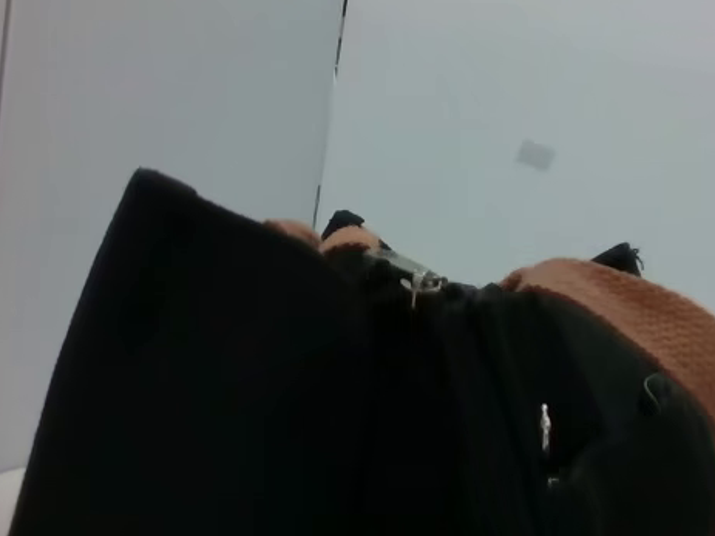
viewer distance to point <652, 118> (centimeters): 80.8
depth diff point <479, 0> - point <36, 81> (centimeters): 28.2
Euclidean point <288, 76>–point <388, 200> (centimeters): 15.1
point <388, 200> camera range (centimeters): 89.3
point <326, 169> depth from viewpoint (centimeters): 91.4
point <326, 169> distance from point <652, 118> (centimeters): 29.8
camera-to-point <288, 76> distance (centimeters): 83.1
